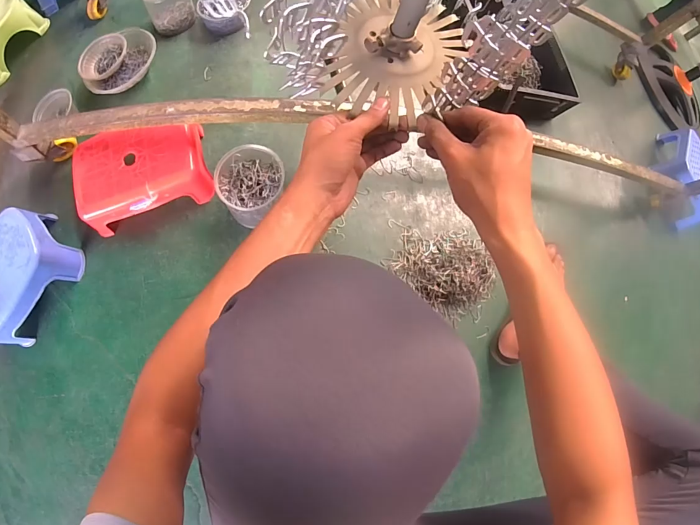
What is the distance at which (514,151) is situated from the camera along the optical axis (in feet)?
0.912

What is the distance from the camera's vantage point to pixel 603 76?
0.899 m

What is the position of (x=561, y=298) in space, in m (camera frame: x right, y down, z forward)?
(0.167, 0.026, 0.266)

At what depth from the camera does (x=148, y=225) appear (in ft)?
2.073

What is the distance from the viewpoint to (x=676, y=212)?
33.50 inches

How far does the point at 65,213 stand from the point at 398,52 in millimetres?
675

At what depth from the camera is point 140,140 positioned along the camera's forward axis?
0.544 meters

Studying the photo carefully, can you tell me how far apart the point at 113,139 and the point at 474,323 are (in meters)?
0.739

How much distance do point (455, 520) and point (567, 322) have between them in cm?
29.7

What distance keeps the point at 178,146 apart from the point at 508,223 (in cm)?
51.1

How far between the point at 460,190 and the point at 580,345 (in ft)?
0.522

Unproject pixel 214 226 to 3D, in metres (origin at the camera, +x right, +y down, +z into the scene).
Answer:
(-0.241, -0.067, 0.648)

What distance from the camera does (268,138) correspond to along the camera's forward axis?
0.689 metres

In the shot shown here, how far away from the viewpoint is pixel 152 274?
0.615 meters

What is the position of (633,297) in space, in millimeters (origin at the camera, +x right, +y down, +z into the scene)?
(760, 76, 806)

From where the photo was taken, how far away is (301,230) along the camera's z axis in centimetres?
34.5

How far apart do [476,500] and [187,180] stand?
836 mm

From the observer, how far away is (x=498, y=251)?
0.288 m
